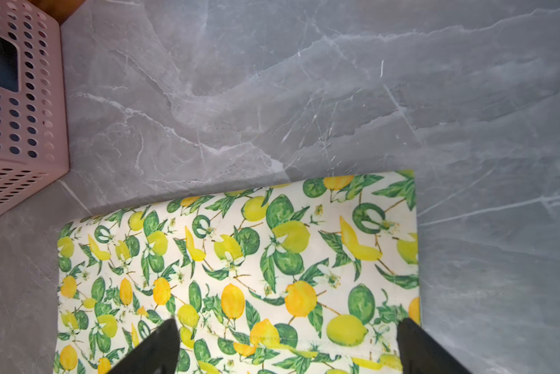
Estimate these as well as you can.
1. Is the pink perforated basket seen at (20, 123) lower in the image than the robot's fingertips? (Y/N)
N.
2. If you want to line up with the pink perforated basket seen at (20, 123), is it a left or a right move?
To reach the pink perforated basket seen at (20, 123), the hand has to go left.
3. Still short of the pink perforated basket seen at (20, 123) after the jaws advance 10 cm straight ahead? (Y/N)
Y
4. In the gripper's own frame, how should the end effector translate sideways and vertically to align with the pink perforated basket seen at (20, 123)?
To line the gripper up with the pink perforated basket seen at (20, 123) in its own frame, it should move 31.5 cm left and 3.8 cm up.
